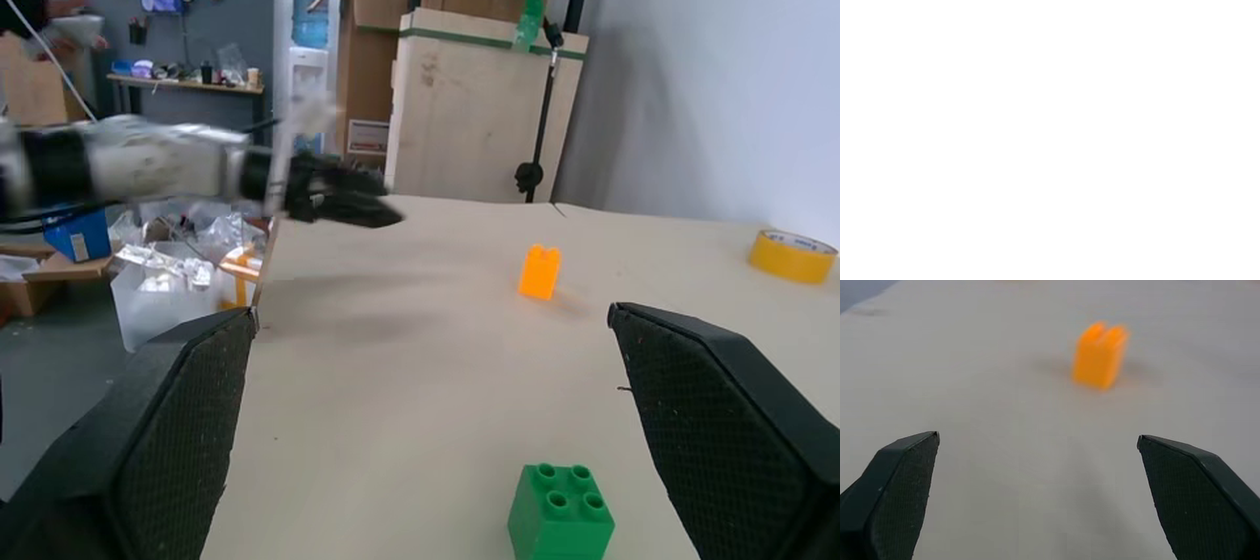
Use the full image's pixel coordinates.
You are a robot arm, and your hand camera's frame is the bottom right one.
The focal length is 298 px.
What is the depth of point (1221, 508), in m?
0.06
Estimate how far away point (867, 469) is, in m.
0.07
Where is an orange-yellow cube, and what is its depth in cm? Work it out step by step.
Pixel: (1101, 354)
Opposite edges: (1093, 387), (1105, 325)
Size in pixels = √((1105 - 1093)² + (387 - 325)²) = 63 px
Physical size ≈ 5.2 cm
Depth = focal length · physical size / size in pixels = 298 · 5.2 / 63 = 24.6 cm
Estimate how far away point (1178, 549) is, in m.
0.08
